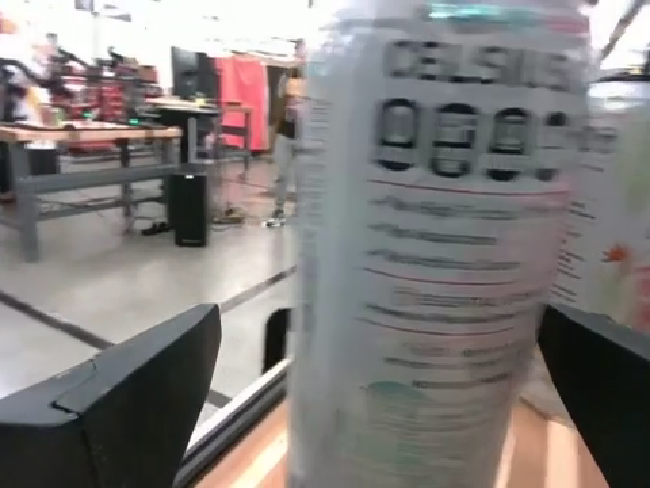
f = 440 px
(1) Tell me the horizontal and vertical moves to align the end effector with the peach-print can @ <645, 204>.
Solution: 10.7cm right, 1.4cm up
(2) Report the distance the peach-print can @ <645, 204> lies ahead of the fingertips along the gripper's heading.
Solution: 6.9cm
